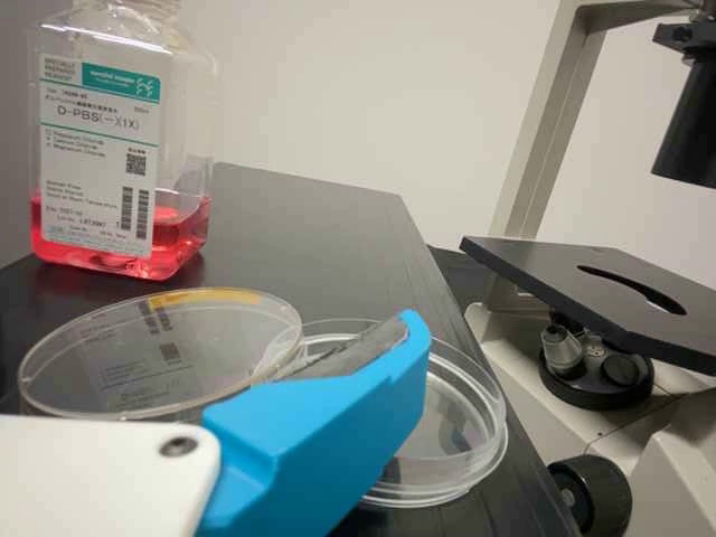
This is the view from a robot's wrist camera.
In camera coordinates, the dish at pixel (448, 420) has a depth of nineteen centimetres.
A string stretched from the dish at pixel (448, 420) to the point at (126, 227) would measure nineteen centimetres.
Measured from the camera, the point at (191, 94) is twenty-five centimetres away.
